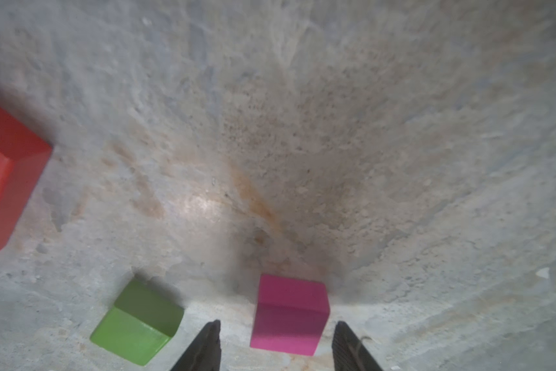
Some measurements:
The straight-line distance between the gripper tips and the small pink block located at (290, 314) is 0.9 centimeters.
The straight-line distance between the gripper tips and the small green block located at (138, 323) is 6.2 centimeters.
